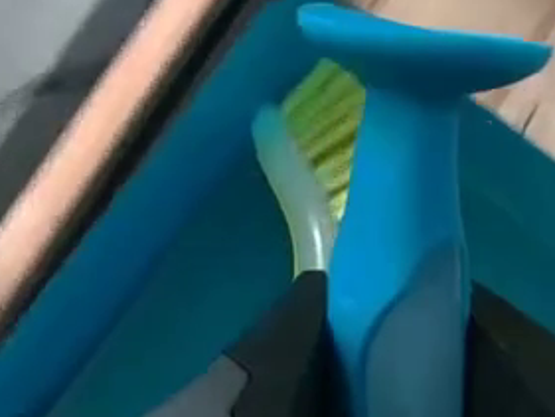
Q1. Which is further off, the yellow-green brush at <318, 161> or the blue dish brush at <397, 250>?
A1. That would be the yellow-green brush.

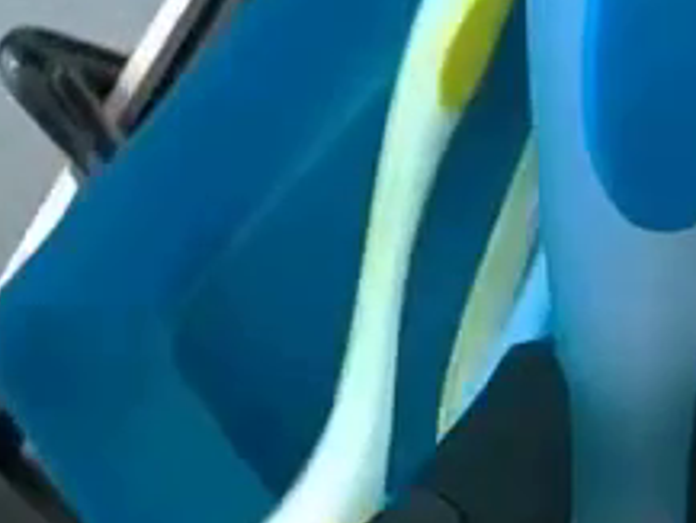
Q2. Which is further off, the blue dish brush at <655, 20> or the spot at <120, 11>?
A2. That would be the spot at <120, 11>.

